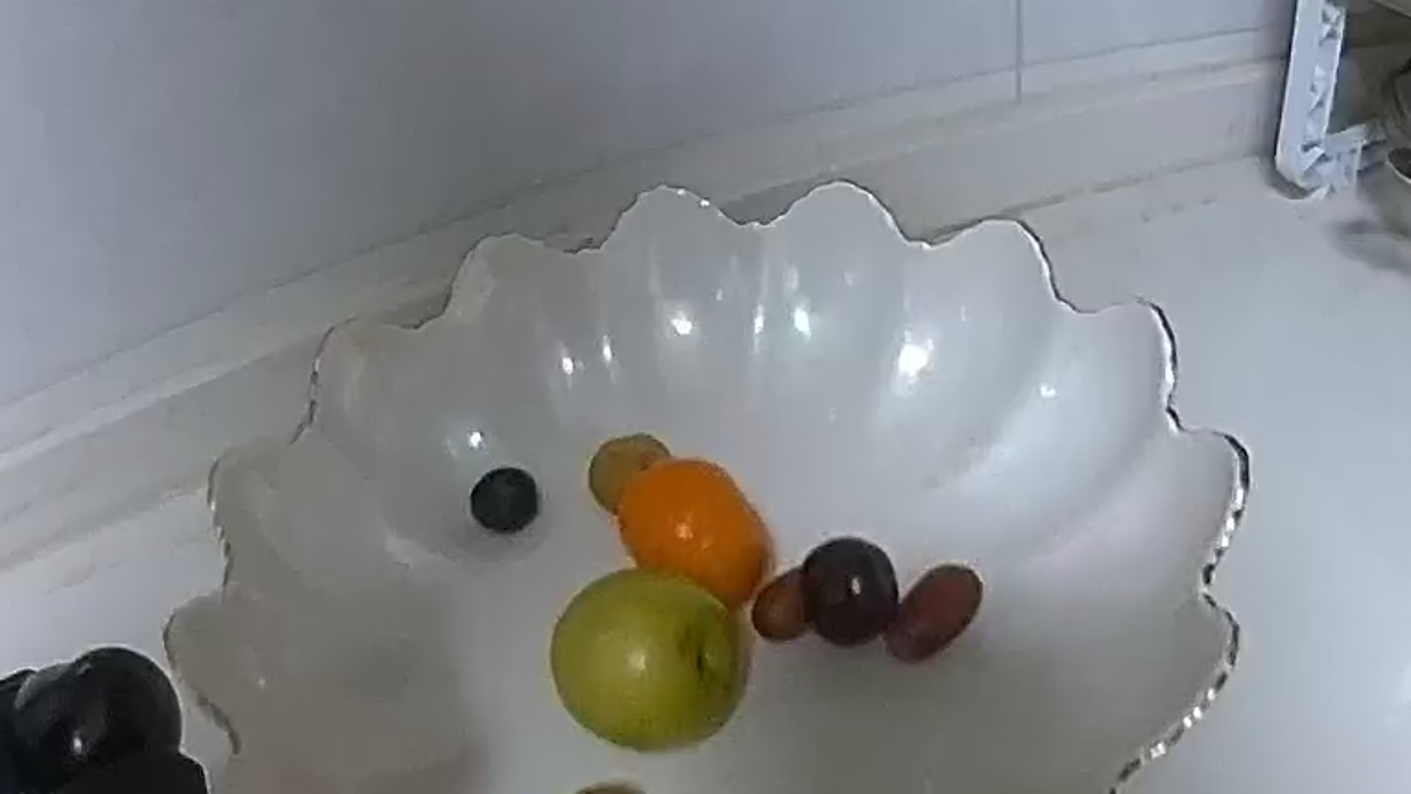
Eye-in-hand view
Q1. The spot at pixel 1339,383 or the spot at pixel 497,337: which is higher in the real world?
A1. the spot at pixel 497,337

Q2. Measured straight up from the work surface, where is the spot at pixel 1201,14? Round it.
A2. 8cm

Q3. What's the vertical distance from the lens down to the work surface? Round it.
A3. 26cm

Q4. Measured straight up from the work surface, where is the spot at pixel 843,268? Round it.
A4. 5cm

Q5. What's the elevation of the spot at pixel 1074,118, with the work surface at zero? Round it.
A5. 4cm

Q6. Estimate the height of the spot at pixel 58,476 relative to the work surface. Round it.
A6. 3cm

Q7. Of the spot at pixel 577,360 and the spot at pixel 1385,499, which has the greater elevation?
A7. the spot at pixel 577,360

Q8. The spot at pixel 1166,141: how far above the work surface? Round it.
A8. 2cm

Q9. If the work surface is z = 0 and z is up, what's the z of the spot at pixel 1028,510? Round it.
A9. 2cm

